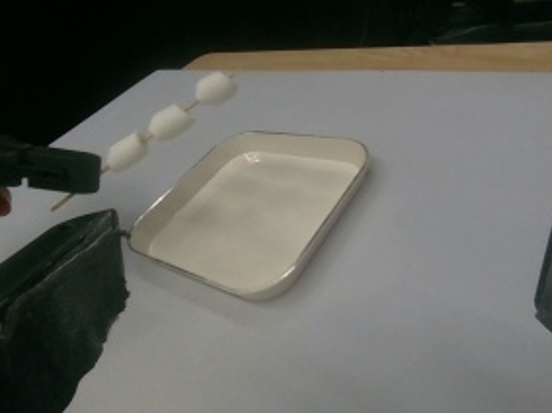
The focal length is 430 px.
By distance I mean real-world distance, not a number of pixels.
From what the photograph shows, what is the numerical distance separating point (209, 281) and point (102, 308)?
179mm

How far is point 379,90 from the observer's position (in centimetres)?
40.2

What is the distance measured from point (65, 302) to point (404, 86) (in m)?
0.379

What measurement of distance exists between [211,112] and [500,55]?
309 mm

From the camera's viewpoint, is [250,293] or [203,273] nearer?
[250,293]

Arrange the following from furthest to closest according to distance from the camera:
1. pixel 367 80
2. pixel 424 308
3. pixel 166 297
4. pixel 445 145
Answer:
pixel 367 80, pixel 445 145, pixel 166 297, pixel 424 308

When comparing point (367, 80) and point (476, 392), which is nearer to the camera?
point (476, 392)

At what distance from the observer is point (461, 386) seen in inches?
7.18

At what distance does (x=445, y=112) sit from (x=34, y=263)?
1.095ft

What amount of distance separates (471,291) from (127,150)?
8.28 inches

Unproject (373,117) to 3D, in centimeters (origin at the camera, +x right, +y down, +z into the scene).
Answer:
(8.5, -7.8, 36.8)

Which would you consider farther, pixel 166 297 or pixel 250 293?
pixel 166 297

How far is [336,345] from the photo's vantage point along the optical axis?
217 millimetres

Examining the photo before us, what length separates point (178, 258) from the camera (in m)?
0.308

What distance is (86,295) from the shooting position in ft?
0.248

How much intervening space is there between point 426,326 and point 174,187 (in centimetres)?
22.5

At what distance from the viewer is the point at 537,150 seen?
0.894 ft

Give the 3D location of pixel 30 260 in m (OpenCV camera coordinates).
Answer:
(-0.040, 0.009, 0.069)

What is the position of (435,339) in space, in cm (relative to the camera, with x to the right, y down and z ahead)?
(7.7, 6.4, 20.2)

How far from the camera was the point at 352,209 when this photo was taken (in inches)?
11.41

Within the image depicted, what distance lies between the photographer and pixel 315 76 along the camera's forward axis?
0.471m

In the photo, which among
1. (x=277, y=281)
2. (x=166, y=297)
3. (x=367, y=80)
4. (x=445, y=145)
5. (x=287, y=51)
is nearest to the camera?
(x=277, y=281)

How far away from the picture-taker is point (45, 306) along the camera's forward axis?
0.213 ft
